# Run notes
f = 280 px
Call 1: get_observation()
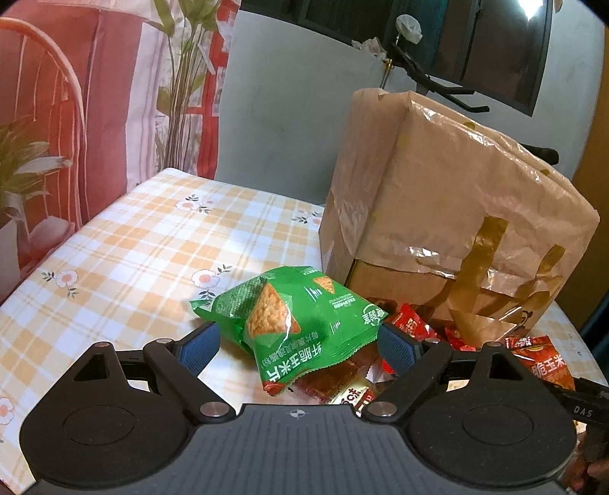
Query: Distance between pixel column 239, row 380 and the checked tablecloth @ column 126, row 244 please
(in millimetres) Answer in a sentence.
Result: The 3D distance between pixel column 239, row 380 and the checked tablecloth @ column 126, row 244 comes to 227 millimeters.
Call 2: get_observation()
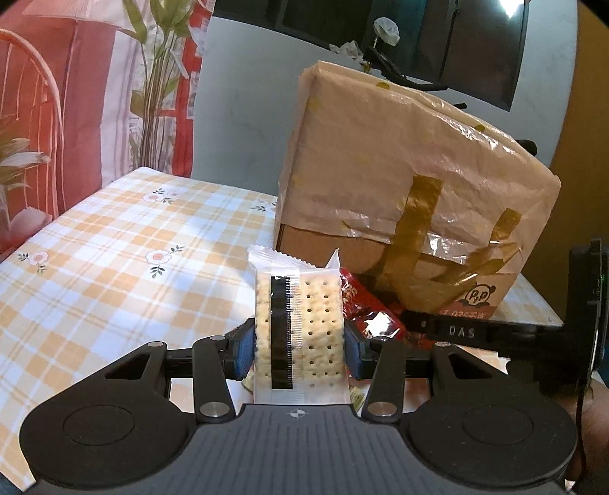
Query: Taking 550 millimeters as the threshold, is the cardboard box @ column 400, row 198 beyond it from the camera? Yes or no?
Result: no
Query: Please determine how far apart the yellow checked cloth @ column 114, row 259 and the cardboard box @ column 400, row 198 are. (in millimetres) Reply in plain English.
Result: Straight-line distance, the yellow checked cloth @ column 114, row 259 to the cardboard box @ column 400, row 198: 302 millimeters.
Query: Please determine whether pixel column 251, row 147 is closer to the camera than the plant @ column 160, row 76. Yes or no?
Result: no
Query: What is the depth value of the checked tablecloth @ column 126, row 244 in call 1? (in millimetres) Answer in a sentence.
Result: The checked tablecloth @ column 126, row 244 in call 1 lies at roughly 310 millimeters from the camera.
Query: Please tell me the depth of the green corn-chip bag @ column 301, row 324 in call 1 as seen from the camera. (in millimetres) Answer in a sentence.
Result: The green corn-chip bag @ column 301, row 324 in call 1 appears at a camera distance of 187 millimeters.
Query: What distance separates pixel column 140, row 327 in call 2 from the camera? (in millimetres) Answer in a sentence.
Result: Pixel column 140, row 327 in call 2 is at a depth of 215 millimeters.
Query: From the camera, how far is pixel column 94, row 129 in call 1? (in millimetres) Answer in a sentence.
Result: Pixel column 94, row 129 in call 1 sits 312 millimeters from the camera.
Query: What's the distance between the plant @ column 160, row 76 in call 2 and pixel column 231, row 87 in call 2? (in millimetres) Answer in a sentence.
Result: Pixel column 231, row 87 in call 2 lies at a distance from the plant @ column 160, row 76 in call 2 of about 601 millimeters.
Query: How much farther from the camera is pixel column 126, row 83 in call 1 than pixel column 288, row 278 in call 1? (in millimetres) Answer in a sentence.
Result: The distance from the camera to pixel column 126, row 83 in call 1 minus the distance to pixel column 288, row 278 in call 1 comes out to 119 millimeters.
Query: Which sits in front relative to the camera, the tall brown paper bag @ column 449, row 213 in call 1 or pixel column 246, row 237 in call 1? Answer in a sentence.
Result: Of pixel column 246, row 237 in call 1 and the tall brown paper bag @ column 449, row 213 in call 1, the one nearer the lens is the tall brown paper bag @ column 449, row 213 in call 1.
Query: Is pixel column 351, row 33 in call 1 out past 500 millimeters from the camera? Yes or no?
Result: yes
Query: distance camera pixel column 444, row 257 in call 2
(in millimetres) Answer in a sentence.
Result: The range from the camera to pixel column 444, row 257 in call 2 is 243 millimeters.
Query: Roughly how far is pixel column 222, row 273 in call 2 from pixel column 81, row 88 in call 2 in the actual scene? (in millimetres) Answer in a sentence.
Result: The distance of pixel column 222, row 273 in call 2 from pixel column 81, row 88 in call 2 is about 400 millimeters.
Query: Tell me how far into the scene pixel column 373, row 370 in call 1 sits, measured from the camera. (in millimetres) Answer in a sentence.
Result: The range from the camera to pixel column 373, row 370 in call 1 is 222 millimeters.
